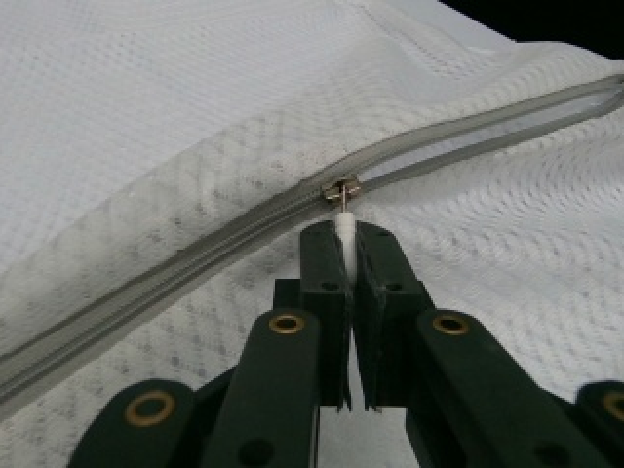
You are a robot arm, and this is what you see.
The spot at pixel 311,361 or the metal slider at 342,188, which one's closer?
Looks like the spot at pixel 311,361.
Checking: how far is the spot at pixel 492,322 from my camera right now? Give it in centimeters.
It's about 16 centimeters away.
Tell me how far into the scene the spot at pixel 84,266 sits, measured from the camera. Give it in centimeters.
The spot at pixel 84,266 sits about 10 centimeters away.
